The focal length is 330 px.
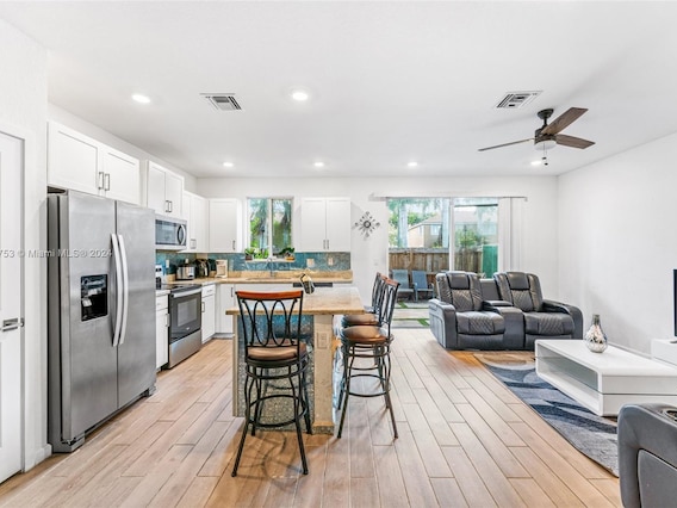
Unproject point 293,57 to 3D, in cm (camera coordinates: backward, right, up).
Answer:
(-232, -31, 138)

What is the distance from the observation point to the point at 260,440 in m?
2.45

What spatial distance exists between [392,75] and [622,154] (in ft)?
13.5

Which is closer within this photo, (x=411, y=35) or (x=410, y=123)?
(x=411, y=35)

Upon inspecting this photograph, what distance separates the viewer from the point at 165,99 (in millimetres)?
2981

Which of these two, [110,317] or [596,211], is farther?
[596,211]

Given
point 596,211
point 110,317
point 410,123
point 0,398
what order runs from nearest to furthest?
point 0,398
point 110,317
point 410,123
point 596,211

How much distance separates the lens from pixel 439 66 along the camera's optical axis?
243 centimetres

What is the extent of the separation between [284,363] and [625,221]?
16.9ft

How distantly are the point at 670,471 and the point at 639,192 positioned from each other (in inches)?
175

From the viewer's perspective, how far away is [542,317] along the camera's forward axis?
4525mm

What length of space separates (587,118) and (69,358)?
16.7ft

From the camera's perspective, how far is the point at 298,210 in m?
6.01

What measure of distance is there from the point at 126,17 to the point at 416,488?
3.26 metres

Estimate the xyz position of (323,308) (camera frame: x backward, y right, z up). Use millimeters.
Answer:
(-2524, -113, -416)

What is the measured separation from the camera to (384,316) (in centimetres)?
297

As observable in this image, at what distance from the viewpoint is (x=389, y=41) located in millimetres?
2140

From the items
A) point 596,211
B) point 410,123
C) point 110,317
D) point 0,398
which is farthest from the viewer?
point 596,211

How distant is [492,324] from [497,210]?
251cm

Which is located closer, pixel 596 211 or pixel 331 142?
pixel 331 142

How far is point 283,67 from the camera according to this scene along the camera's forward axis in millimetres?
2447

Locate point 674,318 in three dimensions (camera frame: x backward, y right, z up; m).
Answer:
(-3.72, 3.83, -0.74)

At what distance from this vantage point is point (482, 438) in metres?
2.46
